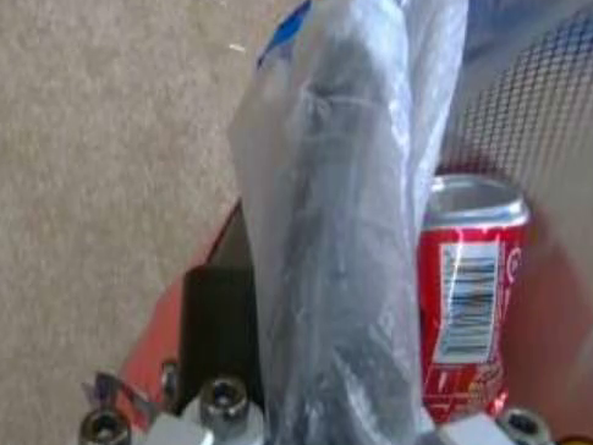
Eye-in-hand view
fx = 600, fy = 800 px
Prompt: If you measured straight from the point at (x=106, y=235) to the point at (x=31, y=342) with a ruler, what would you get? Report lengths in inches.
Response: about 3.7in

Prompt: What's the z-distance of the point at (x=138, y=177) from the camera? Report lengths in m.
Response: about 0.508m

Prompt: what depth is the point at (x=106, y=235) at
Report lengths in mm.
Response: about 470mm

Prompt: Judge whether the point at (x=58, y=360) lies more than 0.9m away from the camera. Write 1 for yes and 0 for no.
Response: 0

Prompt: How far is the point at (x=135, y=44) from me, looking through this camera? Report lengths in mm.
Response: about 572mm

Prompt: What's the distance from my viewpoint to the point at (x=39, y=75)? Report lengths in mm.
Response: about 509mm

